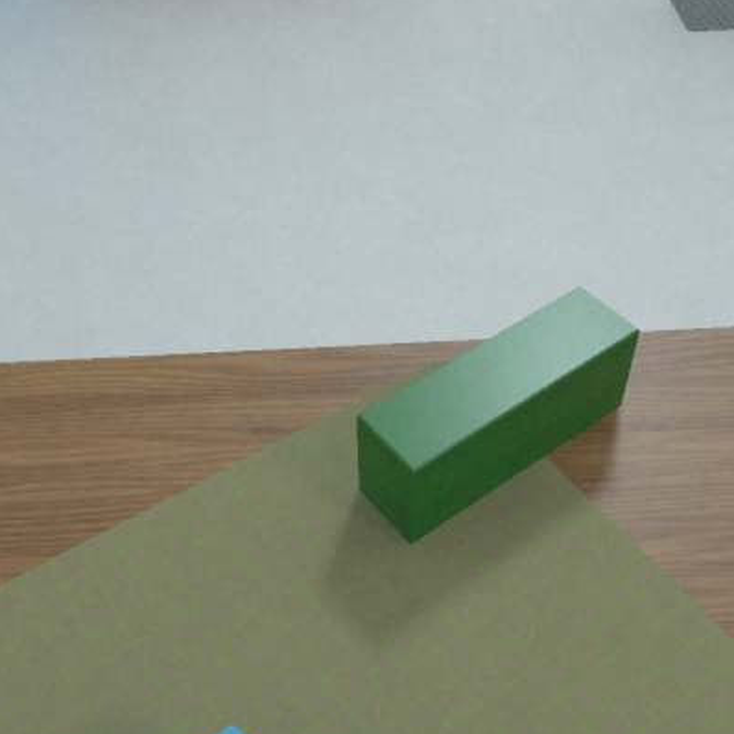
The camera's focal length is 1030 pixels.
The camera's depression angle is 47°.
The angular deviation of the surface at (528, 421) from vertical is 0°.
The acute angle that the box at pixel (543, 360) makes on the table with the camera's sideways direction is 37°.
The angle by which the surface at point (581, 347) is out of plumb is 90°.
